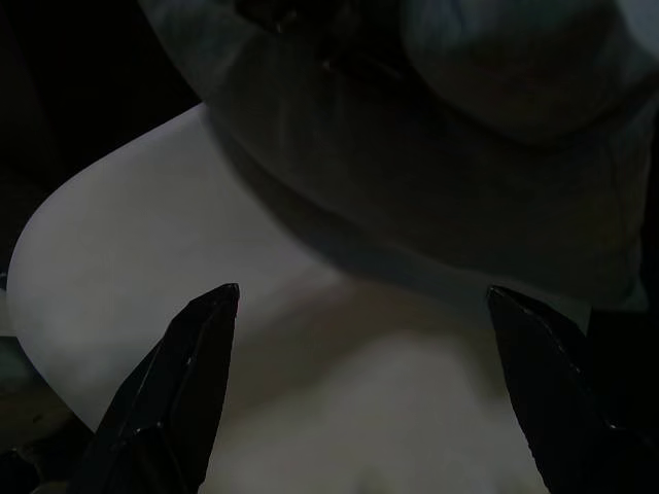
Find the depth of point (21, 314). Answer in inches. It's about 12.0 inches away.
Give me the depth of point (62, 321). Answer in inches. 11.8 inches, roughly.
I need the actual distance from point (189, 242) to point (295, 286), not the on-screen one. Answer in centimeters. 10.2 centimeters
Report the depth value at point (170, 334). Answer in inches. Close to 3.3 inches.
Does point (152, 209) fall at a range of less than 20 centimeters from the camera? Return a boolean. False
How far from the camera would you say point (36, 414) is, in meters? 0.301 meters from the camera.
